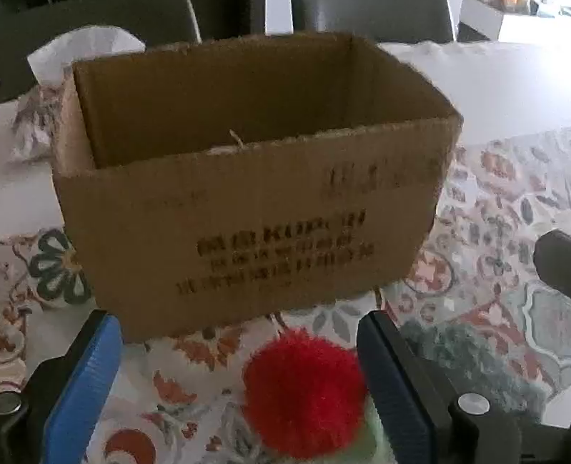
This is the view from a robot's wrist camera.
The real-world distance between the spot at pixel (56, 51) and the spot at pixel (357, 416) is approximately 454 millimeters.
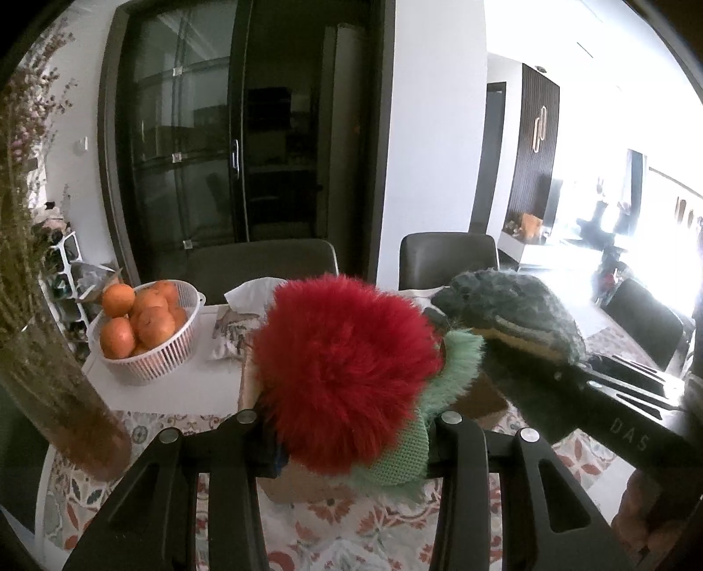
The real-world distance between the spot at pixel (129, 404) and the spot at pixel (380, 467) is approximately 473 millimeters.
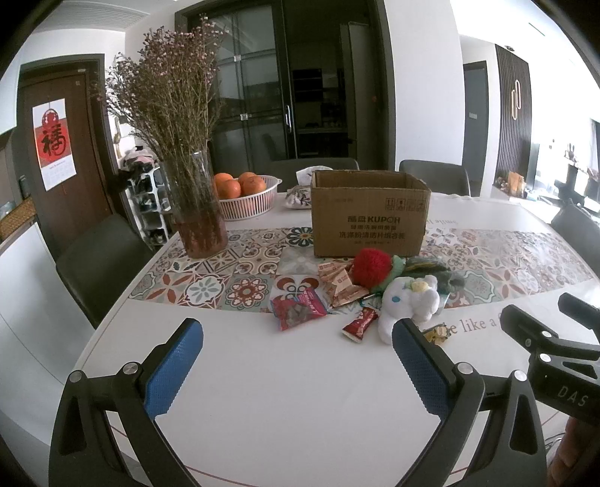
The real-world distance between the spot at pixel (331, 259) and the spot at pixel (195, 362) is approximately 329 millimeters.
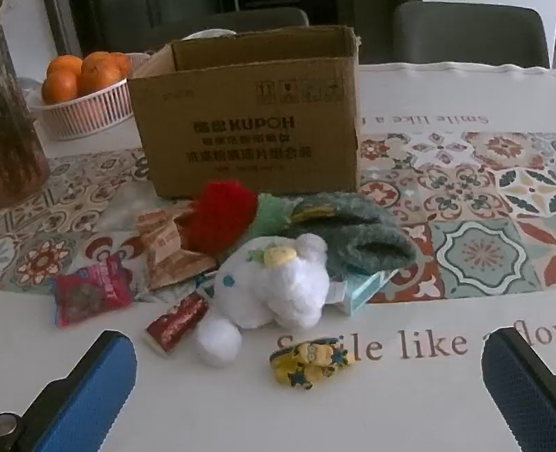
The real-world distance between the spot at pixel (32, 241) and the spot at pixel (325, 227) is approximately 371 millimeters.
